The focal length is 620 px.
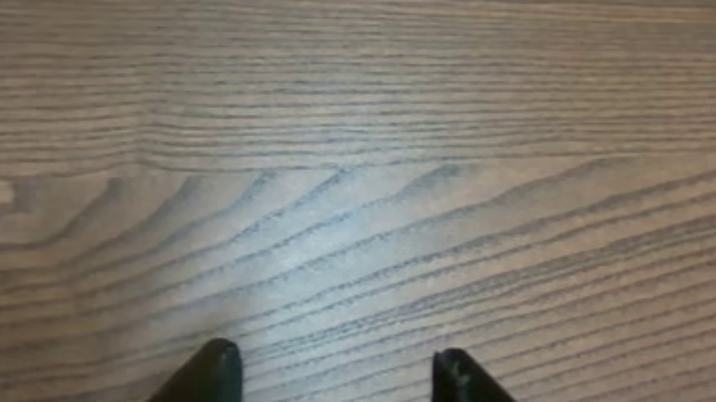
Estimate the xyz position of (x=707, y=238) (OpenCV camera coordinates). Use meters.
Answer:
(0.175, 0.019, 0.312)

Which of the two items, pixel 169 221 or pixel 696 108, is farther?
pixel 696 108

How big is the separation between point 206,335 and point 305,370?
0.042m

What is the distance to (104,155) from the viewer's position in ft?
0.800

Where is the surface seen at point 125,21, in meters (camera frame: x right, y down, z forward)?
(-0.099, -0.076, 0.254)

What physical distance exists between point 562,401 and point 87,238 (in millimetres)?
212

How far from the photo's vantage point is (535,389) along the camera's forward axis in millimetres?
276

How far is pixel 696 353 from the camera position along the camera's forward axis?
0.300m

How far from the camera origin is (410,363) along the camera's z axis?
26.3 cm

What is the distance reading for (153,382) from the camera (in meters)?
0.236

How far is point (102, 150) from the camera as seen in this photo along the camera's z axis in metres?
0.244

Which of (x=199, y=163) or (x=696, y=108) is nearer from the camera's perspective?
(x=199, y=163)

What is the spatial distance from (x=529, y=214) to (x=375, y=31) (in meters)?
0.112

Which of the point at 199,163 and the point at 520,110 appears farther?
the point at 520,110

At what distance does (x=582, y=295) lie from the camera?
289mm

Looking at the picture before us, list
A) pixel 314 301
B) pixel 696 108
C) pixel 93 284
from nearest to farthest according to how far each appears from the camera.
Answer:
pixel 93 284
pixel 314 301
pixel 696 108

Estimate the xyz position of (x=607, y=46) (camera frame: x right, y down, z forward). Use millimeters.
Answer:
(129, -80, 315)

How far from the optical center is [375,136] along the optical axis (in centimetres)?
27.5

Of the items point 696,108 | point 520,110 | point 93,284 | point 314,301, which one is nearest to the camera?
point 93,284

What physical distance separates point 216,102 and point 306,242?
0.071 m

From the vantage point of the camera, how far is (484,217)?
282mm

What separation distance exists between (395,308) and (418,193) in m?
0.051

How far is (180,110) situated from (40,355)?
0.108 m
